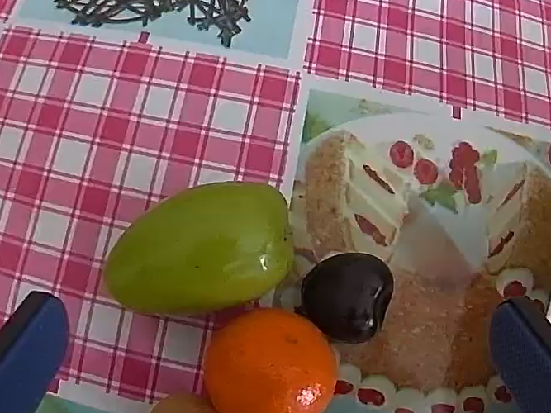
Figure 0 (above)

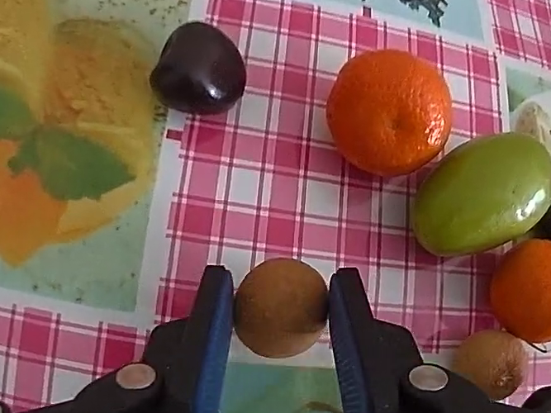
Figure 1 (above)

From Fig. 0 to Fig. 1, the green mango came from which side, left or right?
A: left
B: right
A
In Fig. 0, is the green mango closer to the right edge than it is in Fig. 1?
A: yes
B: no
B
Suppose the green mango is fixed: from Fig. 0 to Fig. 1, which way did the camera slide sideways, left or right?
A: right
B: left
B
